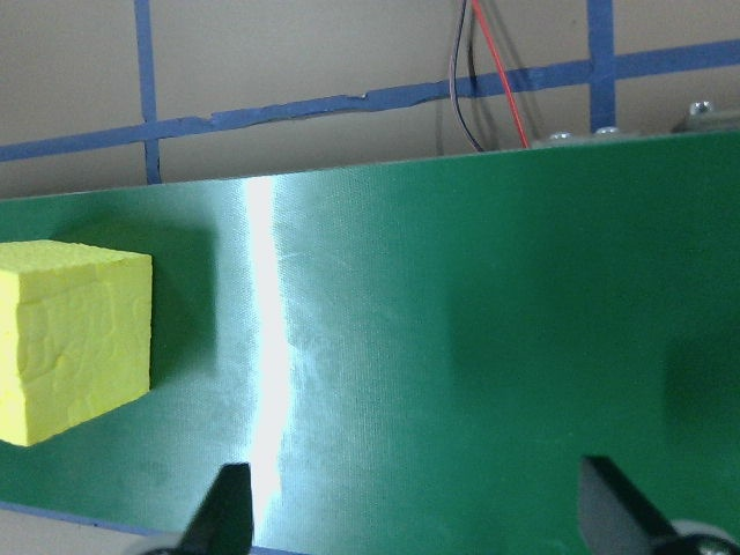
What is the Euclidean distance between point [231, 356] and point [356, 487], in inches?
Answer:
2.8 inches
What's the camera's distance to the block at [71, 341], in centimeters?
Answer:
19.6 centimeters
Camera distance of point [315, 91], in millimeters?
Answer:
269 millimeters
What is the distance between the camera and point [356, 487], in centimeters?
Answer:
20.1 centimeters
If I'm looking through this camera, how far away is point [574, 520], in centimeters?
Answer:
17.6 centimeters
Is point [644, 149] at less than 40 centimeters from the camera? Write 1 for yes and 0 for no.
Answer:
1
